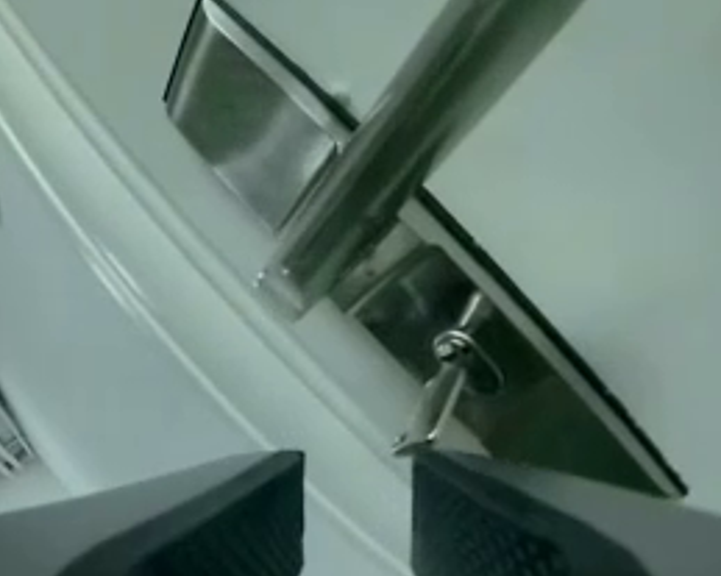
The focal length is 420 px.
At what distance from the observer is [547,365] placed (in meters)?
0.162

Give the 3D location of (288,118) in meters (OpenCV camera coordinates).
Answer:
(-0.030, -0.070, 0.163)

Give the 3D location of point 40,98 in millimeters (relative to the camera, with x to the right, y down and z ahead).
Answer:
(-256, -146, 265)

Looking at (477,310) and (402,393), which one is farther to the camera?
(402,393)

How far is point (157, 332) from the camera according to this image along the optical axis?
0.298 metres

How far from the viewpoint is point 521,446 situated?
191mm

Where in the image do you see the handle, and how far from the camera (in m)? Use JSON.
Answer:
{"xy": [421, 112], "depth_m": 0.082}

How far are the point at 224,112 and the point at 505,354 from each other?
164 millimetres

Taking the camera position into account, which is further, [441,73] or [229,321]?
[229,321]

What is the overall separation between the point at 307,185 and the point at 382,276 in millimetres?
51

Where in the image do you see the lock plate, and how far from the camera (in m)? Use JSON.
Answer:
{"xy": [268, 112], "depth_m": 0.166}

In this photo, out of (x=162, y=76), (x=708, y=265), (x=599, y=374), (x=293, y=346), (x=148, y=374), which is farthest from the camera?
(x=148, y=374)

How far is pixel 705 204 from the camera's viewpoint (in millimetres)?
112

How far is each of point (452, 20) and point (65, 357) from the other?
797mm

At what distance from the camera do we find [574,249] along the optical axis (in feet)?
0.465

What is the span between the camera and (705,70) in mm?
93

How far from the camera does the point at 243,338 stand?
27.1 cm

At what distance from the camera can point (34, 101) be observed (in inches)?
10.55

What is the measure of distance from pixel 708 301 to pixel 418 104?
128 mm
